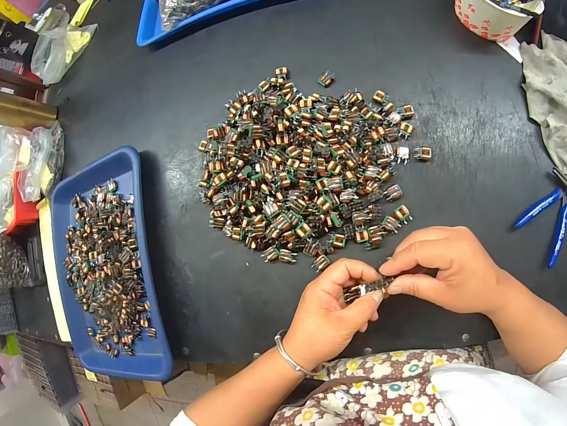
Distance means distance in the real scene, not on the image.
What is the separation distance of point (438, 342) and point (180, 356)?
35.1 centimetres

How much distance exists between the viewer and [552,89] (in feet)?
0.748

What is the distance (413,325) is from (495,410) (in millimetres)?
157

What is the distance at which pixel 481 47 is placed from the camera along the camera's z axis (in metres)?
0.289

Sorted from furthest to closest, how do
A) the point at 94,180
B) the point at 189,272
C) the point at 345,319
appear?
the point at 94,180 > the point at 189,272 > the point at 345,319

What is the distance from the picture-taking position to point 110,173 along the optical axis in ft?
1.319

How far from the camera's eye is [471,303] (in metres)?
0.209

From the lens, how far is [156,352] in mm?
355

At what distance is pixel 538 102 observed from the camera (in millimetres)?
250

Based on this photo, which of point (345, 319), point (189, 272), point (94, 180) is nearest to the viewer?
point (345, 319)

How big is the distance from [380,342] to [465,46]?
40.5 cm

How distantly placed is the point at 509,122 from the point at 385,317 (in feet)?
0.958

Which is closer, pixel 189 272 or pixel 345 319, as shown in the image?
pixel 345 319

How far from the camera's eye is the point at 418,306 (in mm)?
295

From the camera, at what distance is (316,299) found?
262 millimetres

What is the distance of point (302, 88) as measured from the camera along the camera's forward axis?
344 millimetres

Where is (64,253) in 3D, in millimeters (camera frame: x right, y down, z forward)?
(-404, 55, 424)

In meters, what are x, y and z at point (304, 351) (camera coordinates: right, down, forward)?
(0.017, 0.125, 0.246)

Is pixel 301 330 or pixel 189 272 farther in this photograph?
pixel 189 272

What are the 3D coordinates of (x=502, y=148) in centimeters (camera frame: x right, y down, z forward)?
(25.9, -8.9, 27.8)

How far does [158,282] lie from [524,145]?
0.524m

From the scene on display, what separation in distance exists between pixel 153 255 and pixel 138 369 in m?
0.180
